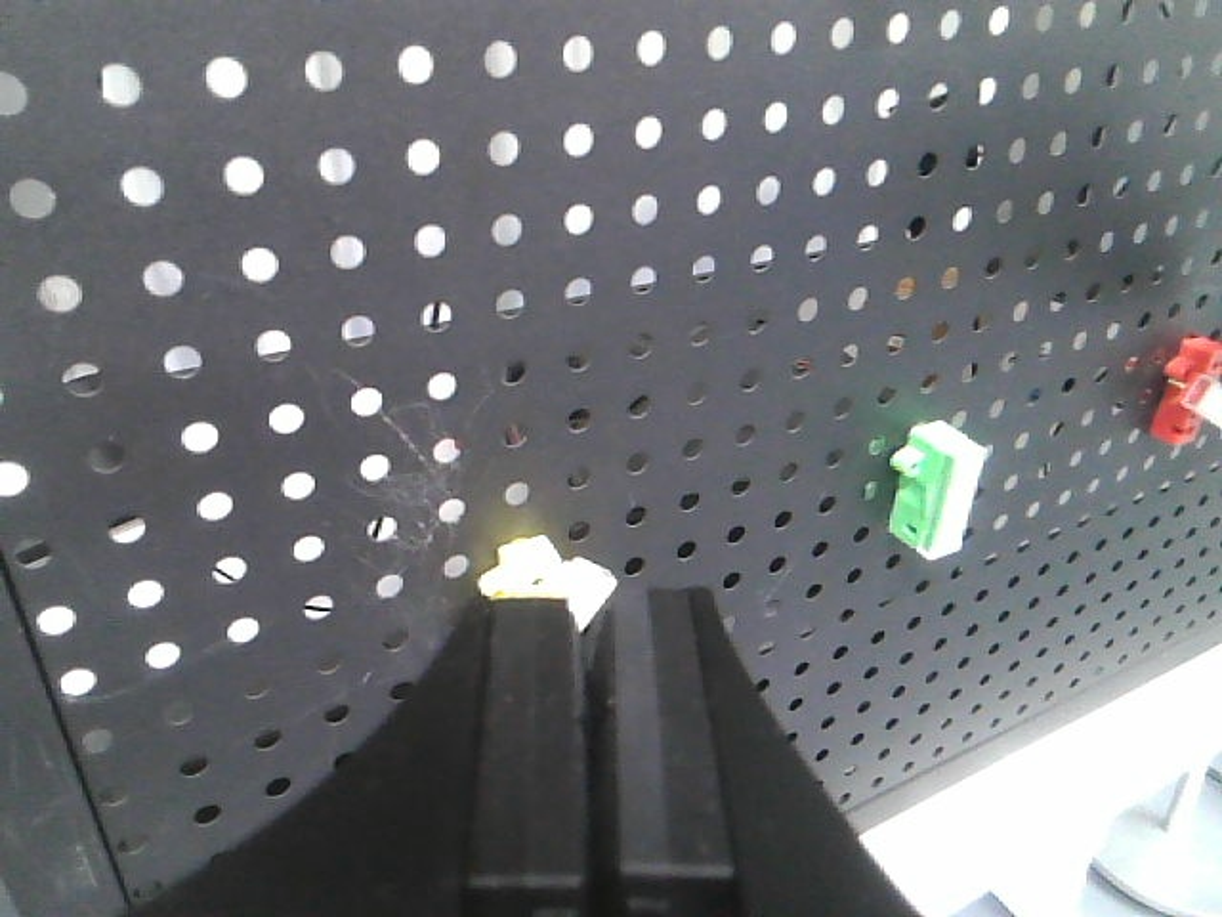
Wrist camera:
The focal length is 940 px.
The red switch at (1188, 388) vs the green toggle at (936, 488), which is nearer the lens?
the green toggle
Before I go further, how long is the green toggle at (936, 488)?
around 0.037 meters
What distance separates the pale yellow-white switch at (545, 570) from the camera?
around 0.218 meters
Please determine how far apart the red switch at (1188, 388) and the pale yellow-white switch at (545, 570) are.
around 0.230 meters
